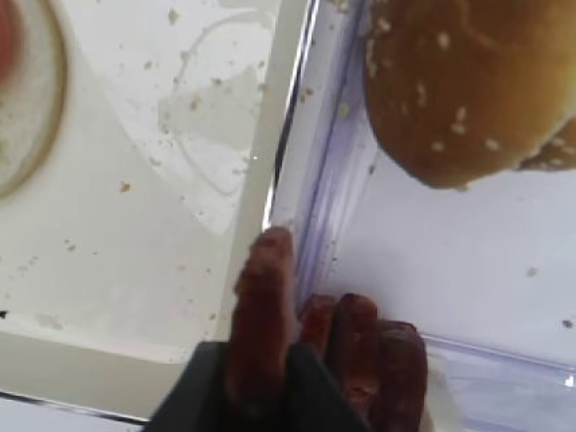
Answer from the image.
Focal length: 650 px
Between the cream tray at pixel <160, 235> and the spot at pixel <423, 126>, the nearer to the camera turns out to be the spot at pixel <423, 126>.
Taking depth into account, the spot at pixel <241, 54> and the cream tray at pixel <160, 235> are 7.0 cm apart.
The camera is separated from the spot at pixel <446, 114> by 13.1 cm.
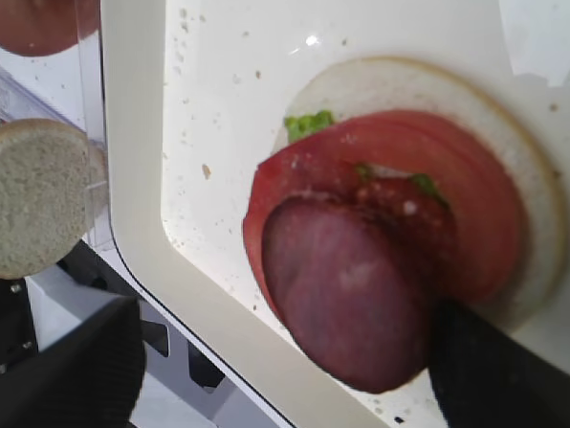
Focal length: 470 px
Between the spot at pixel <321, 407> and the meat patty at pixel <347, 296>, the nearer to the camera turns out to be the meat patty at pixel <347, 296>.
Taking depth into account, the meat patty at pixel <347, 296> and the tomato slice at pixel <486, 186> are 4.2 cm apart.
The camera is separated from the tomato slice at pixel <486, 186> by 10.9 cm.
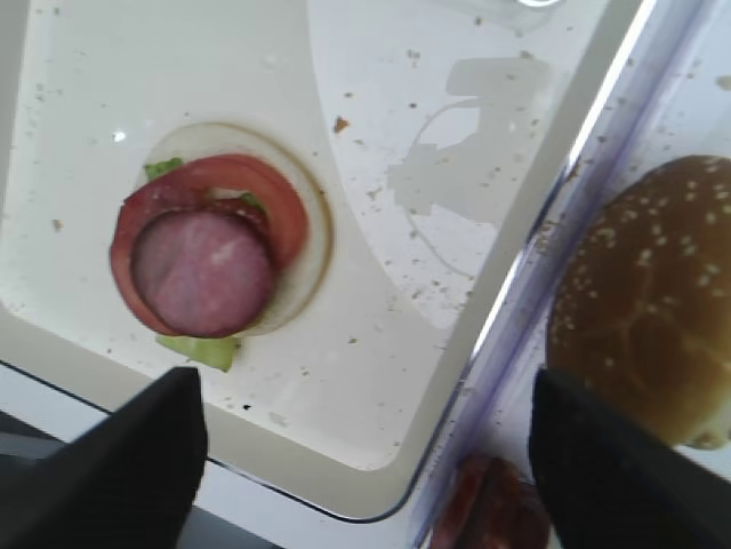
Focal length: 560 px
Between the spot at pixel <106, 455> and the sesame bun at pixel <651, 310>, the nearer to the camera turns out to be the spot at pixel <106, 455>.
Taking depth into account, the spot at pixel <51, 526> and the sesame bun at pixel <651, 310> are 13.4 cm apart.
The camera is separated from the spot at pixel <311, 110> by 23.5 cm.
